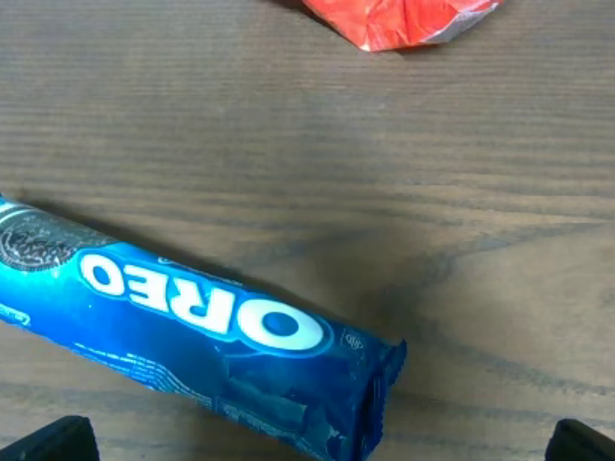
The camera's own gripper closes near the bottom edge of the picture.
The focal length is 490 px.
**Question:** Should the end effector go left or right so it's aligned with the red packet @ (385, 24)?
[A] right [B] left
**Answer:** [A] right

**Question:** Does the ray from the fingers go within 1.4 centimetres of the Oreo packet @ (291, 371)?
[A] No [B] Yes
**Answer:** [A] No

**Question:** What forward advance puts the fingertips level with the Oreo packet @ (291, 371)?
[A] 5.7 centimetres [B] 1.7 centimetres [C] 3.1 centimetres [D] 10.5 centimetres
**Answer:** [A] 5.7 centimetres

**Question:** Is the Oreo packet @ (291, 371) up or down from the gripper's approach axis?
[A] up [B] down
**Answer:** [B] down

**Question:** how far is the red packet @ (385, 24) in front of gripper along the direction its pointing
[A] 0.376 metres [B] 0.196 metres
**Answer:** [B] 0.196 metres

